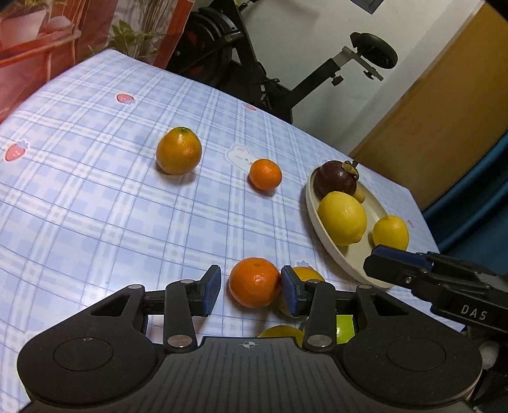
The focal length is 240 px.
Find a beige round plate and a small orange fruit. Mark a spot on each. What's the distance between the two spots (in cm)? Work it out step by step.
Beige round plate: pixel (357, 253), depth ≈ 27.8 cm
Small orange fruit: pixel (254, 278), depth ≈ 14.5 cm
Gap in the image plane ≈ 13.7 cm
Depth gap = 27.8 - 14.5 = 13.3 cm
Straight-line distance = sqrt(gap in the image plane^2 + depth gap^2) = sqrt(13.7^2 + 13.3^2) = 19.1 cm
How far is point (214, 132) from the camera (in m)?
0.290
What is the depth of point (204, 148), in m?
0.262
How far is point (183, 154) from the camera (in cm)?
19.2
